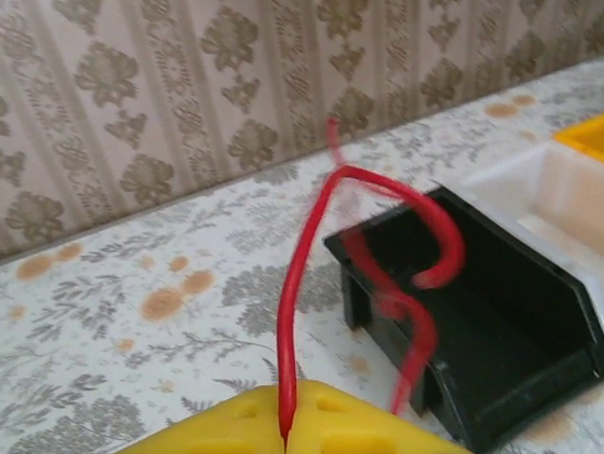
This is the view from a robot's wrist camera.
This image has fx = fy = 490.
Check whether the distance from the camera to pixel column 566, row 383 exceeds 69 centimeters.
No
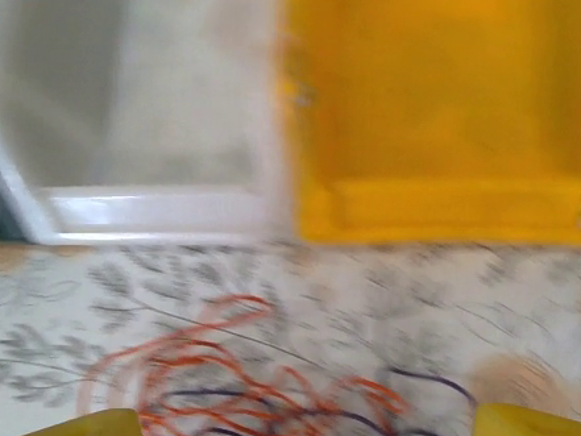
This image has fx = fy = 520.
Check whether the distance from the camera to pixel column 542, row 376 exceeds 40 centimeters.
No
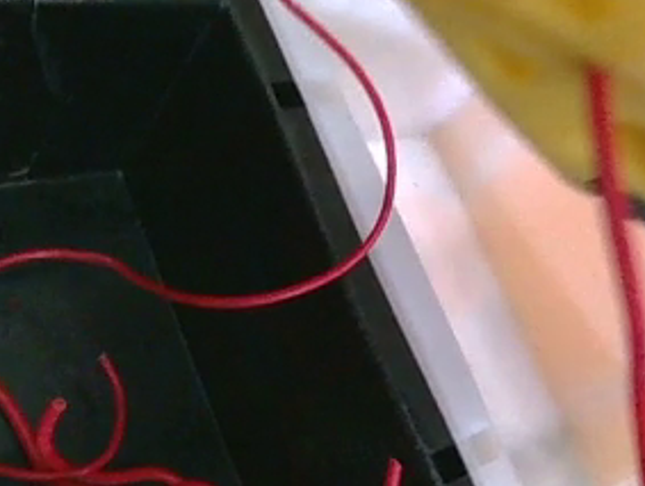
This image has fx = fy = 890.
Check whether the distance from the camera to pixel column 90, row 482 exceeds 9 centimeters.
Yes
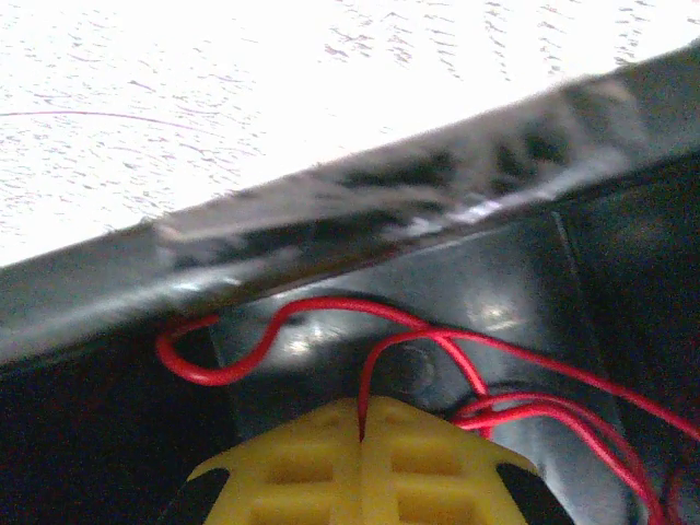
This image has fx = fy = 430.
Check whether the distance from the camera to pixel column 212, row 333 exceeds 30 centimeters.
No
